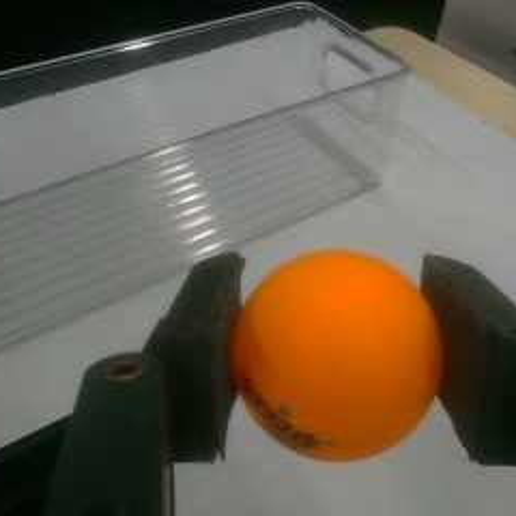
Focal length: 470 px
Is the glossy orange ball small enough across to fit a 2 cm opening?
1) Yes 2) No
2
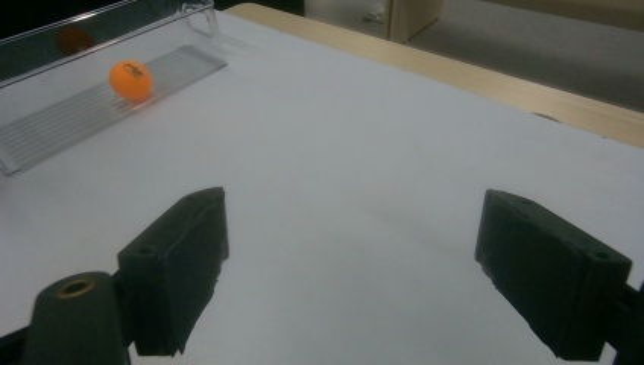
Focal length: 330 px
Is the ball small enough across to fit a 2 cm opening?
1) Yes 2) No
2
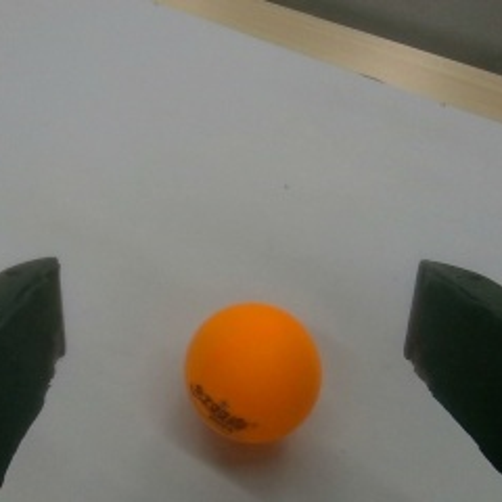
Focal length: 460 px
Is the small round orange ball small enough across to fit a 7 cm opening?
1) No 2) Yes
2
